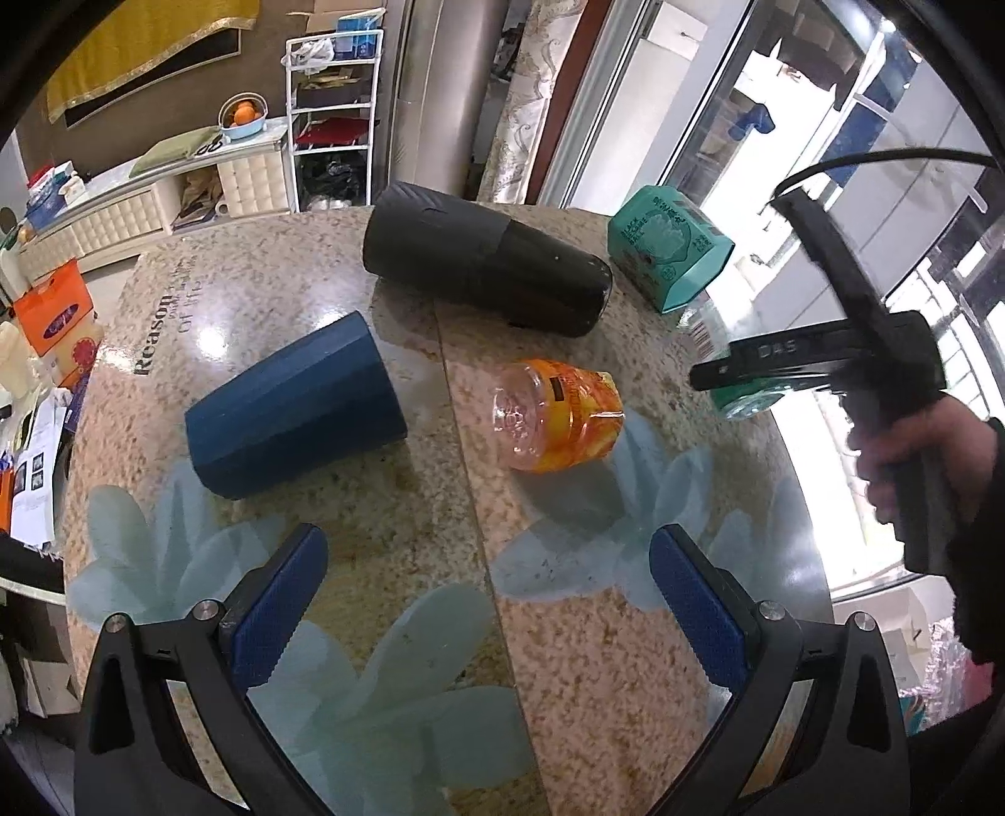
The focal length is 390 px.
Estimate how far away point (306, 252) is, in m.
0.288
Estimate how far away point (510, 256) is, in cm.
23.5
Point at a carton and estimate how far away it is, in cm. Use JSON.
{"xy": [669, 248], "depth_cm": 28.4}
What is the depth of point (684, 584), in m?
0.086
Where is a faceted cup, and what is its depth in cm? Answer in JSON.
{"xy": [296, 408], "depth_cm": 16.2}
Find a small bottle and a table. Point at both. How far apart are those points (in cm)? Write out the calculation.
Small bottle: pixel (559, 414), depth: about 18.9 cm
Table: pixel (565, 628), depth: about 19.9 cm
Difference across the image: about 12.5 cm
Depth difference = 19.9 - 18.9 = 1.0 cm
Straight-line distance = sqrt(difference across the image^2 + depth difference^2) = sqrt(12.5^2 + 1.0^2) = 12.5 cm
